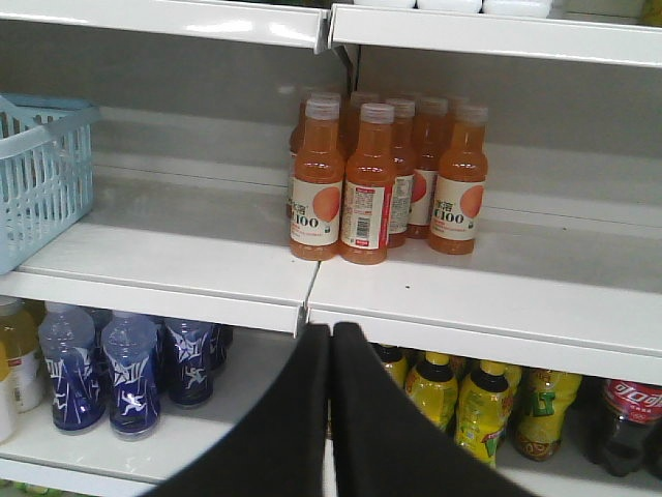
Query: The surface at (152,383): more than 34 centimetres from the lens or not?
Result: yes
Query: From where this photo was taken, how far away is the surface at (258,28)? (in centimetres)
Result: ~44.8 centimetres
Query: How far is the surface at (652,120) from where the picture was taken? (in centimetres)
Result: ~75.5 centimetres
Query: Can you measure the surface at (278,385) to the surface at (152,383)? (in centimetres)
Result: ~72.0 centimetres
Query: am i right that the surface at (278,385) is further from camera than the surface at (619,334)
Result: no
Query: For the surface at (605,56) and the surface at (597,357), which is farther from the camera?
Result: the surface at (597,357)
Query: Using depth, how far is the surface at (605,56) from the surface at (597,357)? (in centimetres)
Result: ~29.5 centimetres
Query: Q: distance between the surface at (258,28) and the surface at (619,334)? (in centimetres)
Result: ~47.7 centimetres
